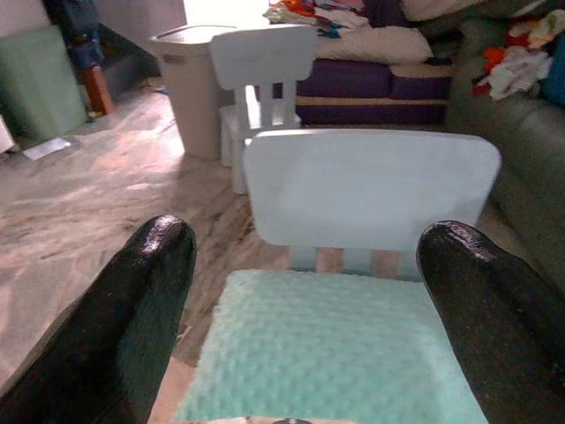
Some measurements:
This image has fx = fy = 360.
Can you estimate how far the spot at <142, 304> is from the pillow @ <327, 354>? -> roughly 41.9 centimeters
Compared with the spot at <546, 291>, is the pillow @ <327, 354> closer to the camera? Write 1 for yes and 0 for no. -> 0
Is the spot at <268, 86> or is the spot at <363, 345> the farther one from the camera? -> The spot at <268, 86> is deeper.
